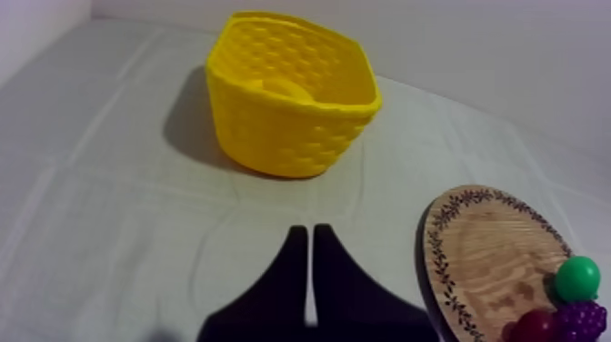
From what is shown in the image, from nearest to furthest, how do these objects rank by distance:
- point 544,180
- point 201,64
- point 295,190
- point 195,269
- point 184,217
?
point 195,269, point 184,217, point 295,190, point 201,64, point 544,180

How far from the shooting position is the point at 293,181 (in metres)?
0.415

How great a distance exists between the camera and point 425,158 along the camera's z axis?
53.4 centimetres

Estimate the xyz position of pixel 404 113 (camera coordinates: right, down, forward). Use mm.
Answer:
(183, -112, 628)

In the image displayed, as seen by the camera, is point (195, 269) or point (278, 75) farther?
point (278, 75)

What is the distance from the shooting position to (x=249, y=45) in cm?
48.0

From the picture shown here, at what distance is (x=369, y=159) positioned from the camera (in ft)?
1.616

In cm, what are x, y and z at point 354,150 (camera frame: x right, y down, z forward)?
(7.0, -3.3, 49.8)

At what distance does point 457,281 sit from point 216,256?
26.0 centimetres

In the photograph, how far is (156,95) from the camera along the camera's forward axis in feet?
1.515

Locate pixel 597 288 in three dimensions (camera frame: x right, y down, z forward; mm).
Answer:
(397, 156, 334)

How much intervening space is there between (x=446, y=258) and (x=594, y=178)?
29.27 inches

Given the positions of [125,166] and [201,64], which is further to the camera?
[201,64]

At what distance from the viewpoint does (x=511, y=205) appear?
0.489 meters

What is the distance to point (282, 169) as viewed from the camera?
393 millimetres

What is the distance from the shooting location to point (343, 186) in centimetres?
43.4

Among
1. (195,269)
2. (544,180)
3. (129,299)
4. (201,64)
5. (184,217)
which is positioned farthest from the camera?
(544,180)

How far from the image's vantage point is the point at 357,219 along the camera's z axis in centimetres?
39.9

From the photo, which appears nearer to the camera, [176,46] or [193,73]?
[193,73]

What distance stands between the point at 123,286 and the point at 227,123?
0.192 m

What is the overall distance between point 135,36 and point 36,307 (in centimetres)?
52.6

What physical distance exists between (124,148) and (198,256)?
170mm

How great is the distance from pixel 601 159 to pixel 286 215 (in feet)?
3.599
